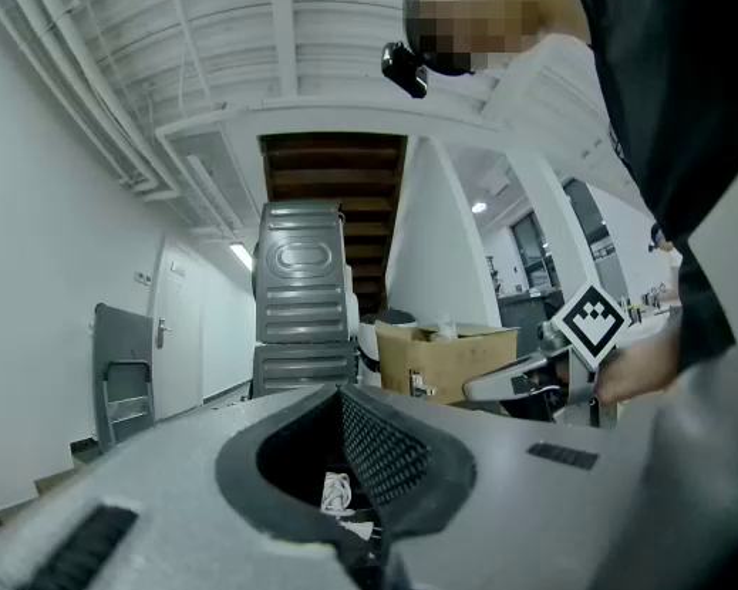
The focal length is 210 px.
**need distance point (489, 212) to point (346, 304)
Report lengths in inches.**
About 142 in apart.

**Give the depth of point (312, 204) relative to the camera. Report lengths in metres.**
1.20 m or so.

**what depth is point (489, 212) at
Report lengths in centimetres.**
The depth is 348 cm.

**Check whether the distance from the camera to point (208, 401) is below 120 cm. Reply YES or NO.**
NO.

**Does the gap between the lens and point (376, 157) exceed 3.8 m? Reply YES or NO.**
NO.

